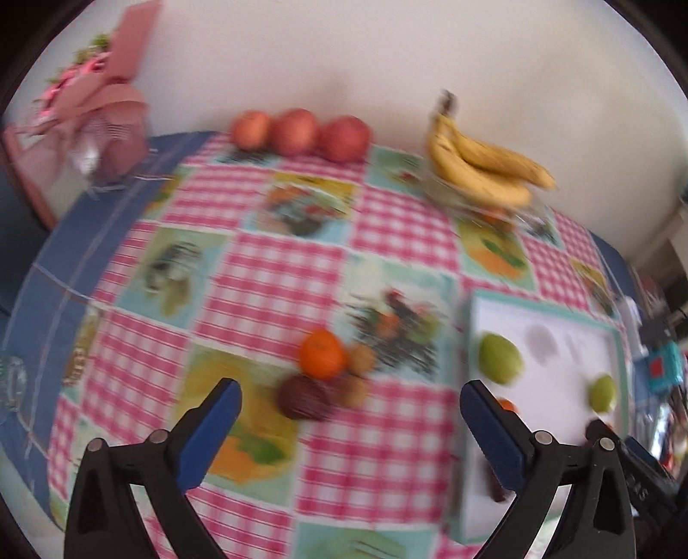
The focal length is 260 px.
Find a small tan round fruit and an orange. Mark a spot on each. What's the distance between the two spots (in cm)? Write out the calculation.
Small tan round fruit: pixel (361, 356), depth ≈ 19.7 cm
Orange: pixel (323, 354), depth ≈ 18.6 cm
Offset across the image ≈ 2.8 cm
Depth offset = 19.7 - 18.6 = 1.1 cm
Total distance = √(offset across the image² + depth offset²) = √(2.8² + 1.1²) = 3.0 cm
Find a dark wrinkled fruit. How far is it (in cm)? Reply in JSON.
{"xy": [302, 397], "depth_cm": 17.3}
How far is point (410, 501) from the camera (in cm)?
16.3
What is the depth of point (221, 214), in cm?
27.1
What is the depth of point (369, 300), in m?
0.24
